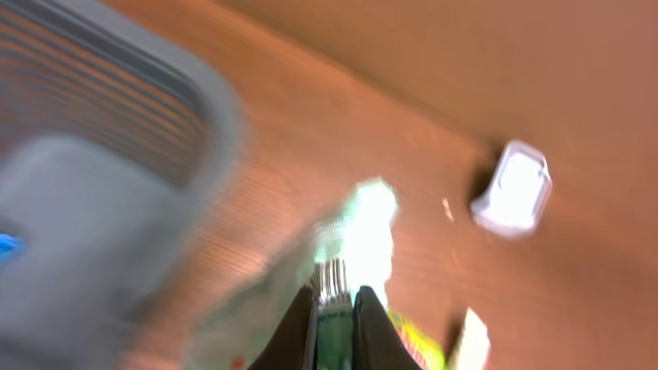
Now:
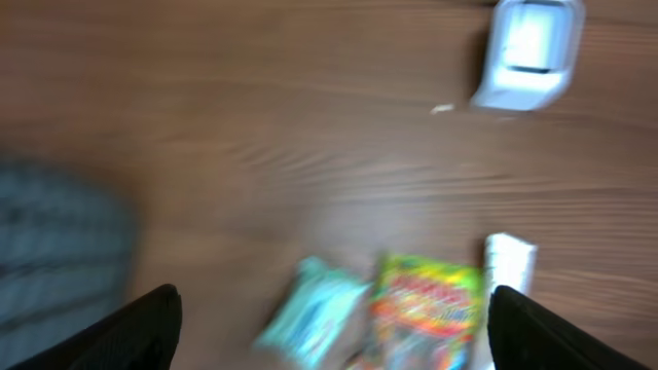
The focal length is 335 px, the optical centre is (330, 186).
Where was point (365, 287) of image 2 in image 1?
hidden
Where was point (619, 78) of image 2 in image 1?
[566, 234]
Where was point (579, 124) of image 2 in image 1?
[537, 257]
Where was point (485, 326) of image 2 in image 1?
on the gripper
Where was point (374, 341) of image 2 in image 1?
out of view
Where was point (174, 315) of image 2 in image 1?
on the gripper
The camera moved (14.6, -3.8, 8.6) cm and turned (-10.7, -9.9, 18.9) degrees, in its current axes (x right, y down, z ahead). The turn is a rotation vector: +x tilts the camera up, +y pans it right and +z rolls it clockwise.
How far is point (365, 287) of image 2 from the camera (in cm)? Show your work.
Match in image 1: hidden, so can't triangulate
Depth by eye ≈ 40.0 cm
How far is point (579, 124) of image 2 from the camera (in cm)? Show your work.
Match in image 1: (537, 257)
Lens distortion: small
Without the rotation = (537, 257) rotated by (10.7, 9.9, -18.9) degrees = (629, 109)
Parallax in x = 629 - 579 = 50 px
Pixels from centre = 629 - 330 = 299 px
Depth = (focal length · move right - pixels from centre · move ahead) / parallax = (335 · 14.6 - 299 · 8.6) / 50 = (4891 - 2571.4) / 50 = 2319.6 / 50 = 46.4 cm
